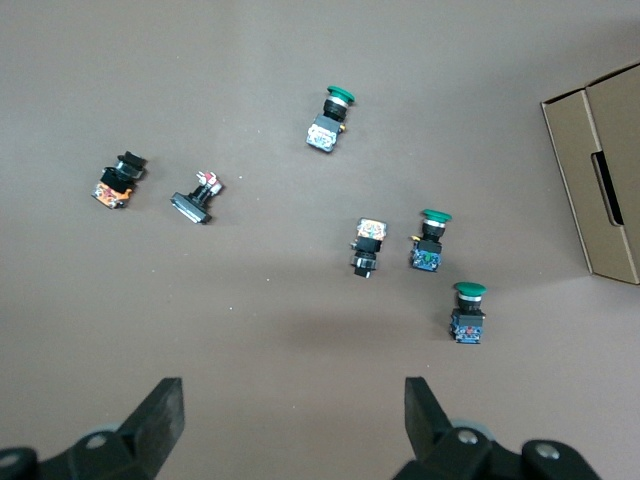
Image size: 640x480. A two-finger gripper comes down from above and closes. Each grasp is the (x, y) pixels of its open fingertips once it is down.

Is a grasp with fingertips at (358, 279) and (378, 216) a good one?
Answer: Yes

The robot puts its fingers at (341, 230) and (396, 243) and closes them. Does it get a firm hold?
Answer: Yes

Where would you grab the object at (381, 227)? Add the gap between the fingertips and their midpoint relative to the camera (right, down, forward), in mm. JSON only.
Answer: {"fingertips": [[344, 241], [385, 253]], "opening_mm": 57, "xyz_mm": [57, 8, 521]}

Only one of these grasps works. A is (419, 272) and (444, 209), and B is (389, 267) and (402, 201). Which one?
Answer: A

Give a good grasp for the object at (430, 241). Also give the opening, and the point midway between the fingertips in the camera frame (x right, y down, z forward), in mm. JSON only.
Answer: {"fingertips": [[421, 272], [433, 206]], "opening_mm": 90, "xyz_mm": [140, -3, 516]}

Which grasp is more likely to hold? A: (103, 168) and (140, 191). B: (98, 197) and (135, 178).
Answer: A

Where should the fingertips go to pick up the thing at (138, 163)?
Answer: [[96, 163], [149, 192]]

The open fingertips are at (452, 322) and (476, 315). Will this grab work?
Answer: No

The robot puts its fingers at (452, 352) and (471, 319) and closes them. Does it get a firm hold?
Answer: No

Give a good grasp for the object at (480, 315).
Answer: [[444, 309], [487, 312]]

